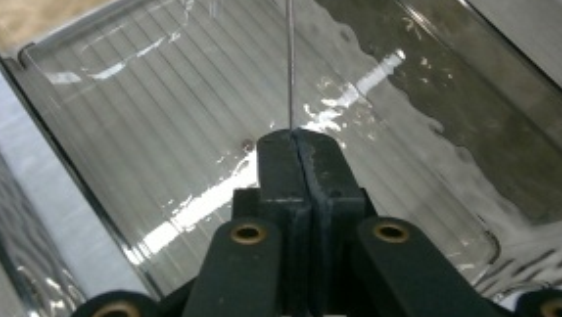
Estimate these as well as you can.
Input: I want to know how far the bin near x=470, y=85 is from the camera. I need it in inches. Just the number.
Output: 8.1
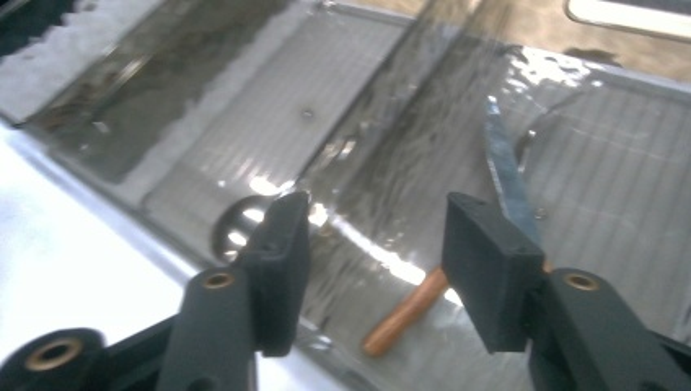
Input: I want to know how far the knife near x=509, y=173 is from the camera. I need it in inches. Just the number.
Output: 8.5
